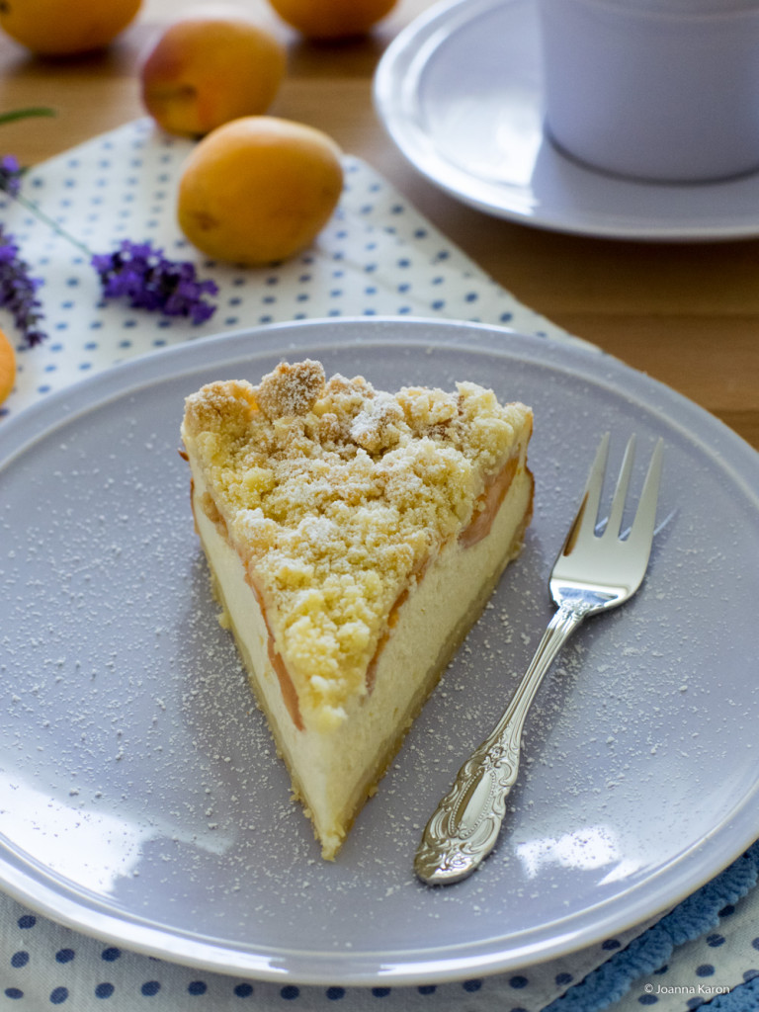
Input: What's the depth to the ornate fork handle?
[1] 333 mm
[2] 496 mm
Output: 1
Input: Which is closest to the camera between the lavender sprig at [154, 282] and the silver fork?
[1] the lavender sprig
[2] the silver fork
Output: 2
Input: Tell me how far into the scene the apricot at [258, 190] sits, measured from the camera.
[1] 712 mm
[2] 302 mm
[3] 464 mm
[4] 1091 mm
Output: 3
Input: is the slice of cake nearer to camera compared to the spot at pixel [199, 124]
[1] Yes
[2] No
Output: 1
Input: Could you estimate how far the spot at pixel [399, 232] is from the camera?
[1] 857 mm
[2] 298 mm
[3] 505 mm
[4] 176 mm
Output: 3
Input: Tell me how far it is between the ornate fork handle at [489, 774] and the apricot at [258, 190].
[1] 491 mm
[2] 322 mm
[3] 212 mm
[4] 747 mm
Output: 3
